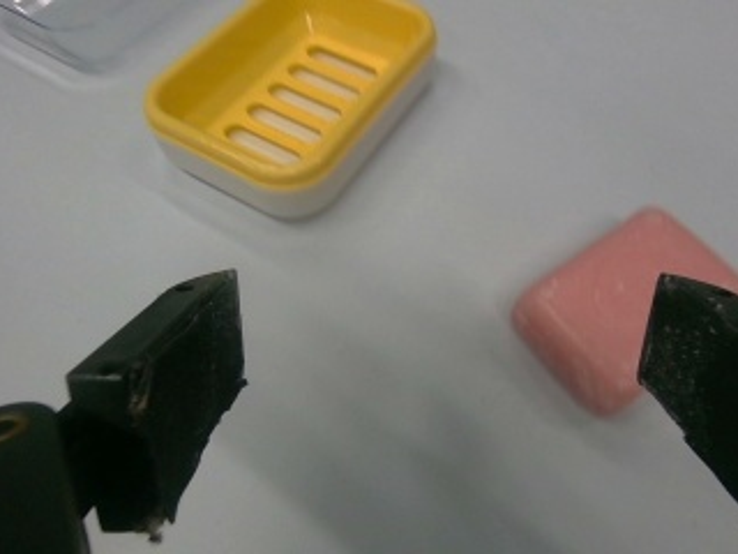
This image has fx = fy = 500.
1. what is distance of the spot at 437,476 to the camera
0.18 m
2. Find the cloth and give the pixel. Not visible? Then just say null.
null
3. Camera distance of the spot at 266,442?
0.19 m
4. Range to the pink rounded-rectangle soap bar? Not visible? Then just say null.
0.17 m
